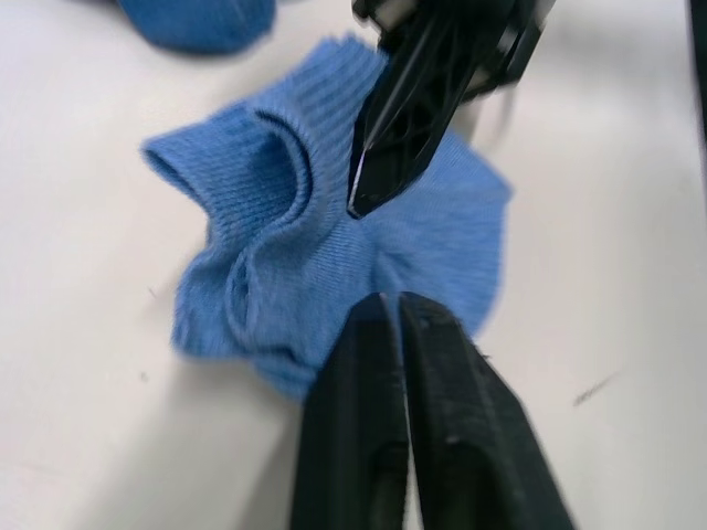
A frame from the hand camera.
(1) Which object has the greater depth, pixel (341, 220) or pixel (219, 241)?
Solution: That's pixel (341, 220).
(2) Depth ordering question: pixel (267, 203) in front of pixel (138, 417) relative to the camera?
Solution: Yes
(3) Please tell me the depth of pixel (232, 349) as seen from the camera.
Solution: Approximately 9.8 cm.
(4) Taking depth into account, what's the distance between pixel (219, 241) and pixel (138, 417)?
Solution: Somewhere around 6.7 cm.
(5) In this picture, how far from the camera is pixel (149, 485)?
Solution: Approximately 11.1 cm.
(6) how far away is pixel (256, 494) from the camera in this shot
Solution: 11.1 cm from the camera.
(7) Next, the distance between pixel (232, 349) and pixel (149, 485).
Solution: approx 4.7 cm
